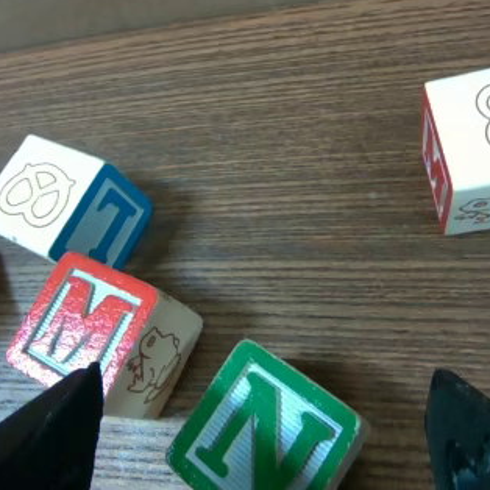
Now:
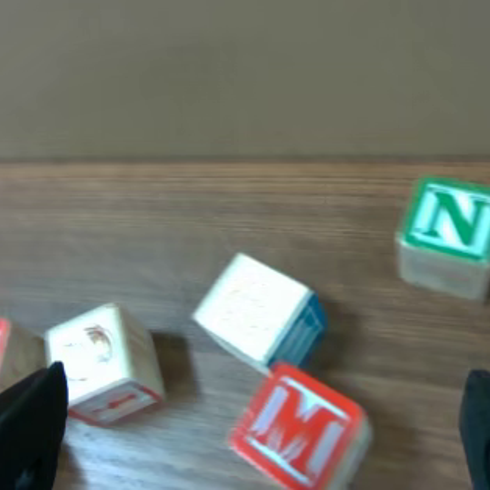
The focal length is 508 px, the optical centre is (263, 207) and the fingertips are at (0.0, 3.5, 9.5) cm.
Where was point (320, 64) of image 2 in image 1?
out of view
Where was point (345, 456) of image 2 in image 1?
[137, 348]
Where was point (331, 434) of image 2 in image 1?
[122, 325]
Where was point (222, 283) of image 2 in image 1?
[7, 173]
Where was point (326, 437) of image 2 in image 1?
[117, 330]
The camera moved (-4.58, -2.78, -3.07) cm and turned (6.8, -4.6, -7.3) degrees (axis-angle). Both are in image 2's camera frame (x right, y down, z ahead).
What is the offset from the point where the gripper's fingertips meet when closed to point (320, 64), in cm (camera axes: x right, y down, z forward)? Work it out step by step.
Same point in image 1: out of view, so can't triangulate
Depth ≈ 19.3 cm
Right of the camera = (x - centre x) · depth / focal length = (320 - 263) · 19.3 / 508 = 2.2 cm
Down from the camera = (y - centre y) · depth / focal length = (64 - 207) · 19.3 / 508 = -5.4 cm
From the fingertips = (right, down, depth) - fingertips = (2.2, -5.4, 19.3) - (0.0, 3.5, 9.5) = (2.2, -8.9, 9.8) cm
Between the fingers? no
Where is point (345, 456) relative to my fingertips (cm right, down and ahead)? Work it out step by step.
Same point in image 1: (137, 348)
Lens distortion: small
With the camera's turn undone = (137, 348) rotated by (-6.8, 4.6, 7.3) degrees = (154, 397)
Parallax in x = 154 - 345 = -191 px
Pixels from centre = 154 - 263 = -109 px
Depth = (focal length · move right - pixels from centre · move ahead) / parallax = (508 · (-4.58) - (-109) · (-3.07)) / (-191) = (-2326.64 - 334.63) / (-191) = -2661.27 / (-191) = 13.9 cm
Right of the camera = (x - centre x) · depth / focal length = (345 - 263) · 13.9 / 508 = 2.2 cm
Down from the camera = (y - centre y) · depth / focal length = (456 - 207) · 13.9 / 508 = 6.8 cm
From the fingertips = (right, down, depth) - fingertips = (2.2, 6.8, 13.9) - (0.0, 3.5, 9.5) = (2.2, 3.3, 4.4) cm
Between the fingers? no
